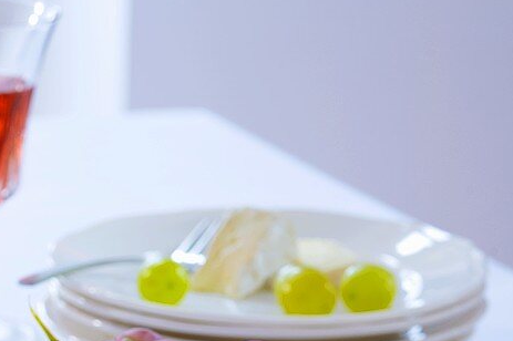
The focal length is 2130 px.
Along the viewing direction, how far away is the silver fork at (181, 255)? Approximately 38.8 inches
